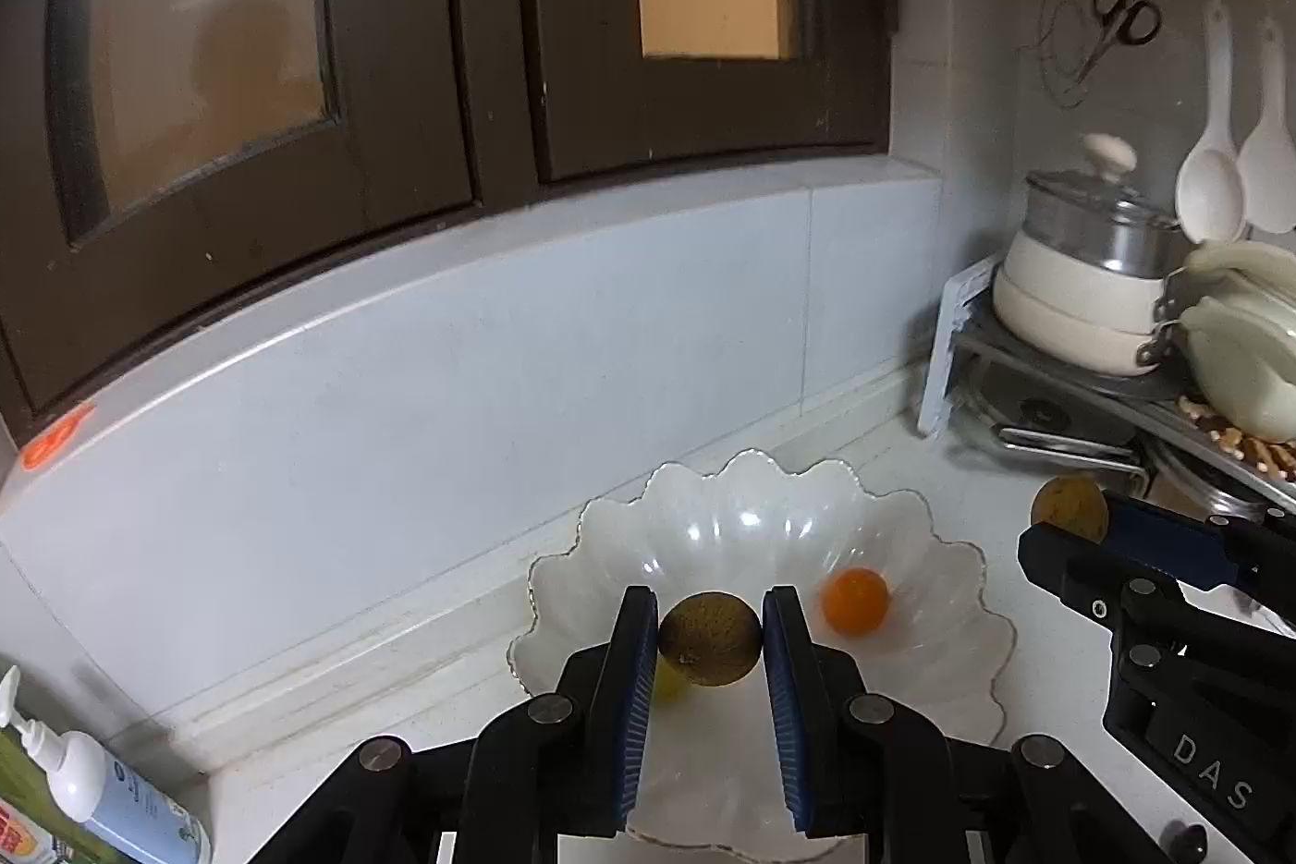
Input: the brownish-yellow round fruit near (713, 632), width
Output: ~2.2 cm
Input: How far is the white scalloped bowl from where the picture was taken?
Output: ~41.0 cm
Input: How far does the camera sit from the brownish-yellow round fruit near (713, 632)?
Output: ~11.6 cm
